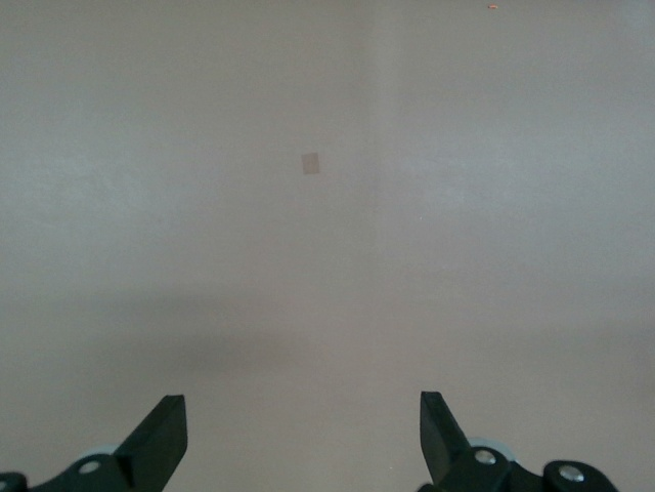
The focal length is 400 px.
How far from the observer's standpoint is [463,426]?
0.599 m

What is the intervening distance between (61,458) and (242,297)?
0.370 metres

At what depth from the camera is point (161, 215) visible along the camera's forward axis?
564 mm

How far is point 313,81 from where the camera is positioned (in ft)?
1.791

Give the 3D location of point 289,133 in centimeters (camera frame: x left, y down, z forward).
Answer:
(5.8, -16.3, 55.3)

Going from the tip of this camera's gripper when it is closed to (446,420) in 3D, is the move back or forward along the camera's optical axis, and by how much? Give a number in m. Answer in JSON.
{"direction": "back", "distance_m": 0.039}

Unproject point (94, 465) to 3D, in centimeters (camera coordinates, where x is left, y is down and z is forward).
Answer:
(6.2, 5.7, 10.4)

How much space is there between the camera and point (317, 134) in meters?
0.554

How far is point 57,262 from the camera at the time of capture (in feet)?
1.865

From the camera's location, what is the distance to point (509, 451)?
596mm

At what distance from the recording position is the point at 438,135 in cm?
55.5

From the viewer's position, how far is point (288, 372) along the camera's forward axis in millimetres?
590

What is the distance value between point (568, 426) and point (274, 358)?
0.460 m

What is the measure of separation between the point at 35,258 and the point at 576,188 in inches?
30.94

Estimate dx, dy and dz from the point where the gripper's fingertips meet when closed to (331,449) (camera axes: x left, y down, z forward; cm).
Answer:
(-1.1, 24.1, 43.7)

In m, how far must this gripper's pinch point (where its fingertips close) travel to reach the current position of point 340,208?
0.421

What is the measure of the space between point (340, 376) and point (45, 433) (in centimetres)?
45.2

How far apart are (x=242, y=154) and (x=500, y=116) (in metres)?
0.367

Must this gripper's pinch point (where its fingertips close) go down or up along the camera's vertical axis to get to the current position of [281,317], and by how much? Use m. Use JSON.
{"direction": "down", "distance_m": 0.036}

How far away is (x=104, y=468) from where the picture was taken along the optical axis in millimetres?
103

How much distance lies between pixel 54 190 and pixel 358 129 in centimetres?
43.9

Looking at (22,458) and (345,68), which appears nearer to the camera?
(345,68)

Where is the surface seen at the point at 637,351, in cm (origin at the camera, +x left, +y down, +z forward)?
(-45.9, 15.1, 58.9)

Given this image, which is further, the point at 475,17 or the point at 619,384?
the point at 619,384

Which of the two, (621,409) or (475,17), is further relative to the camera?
(621,409)
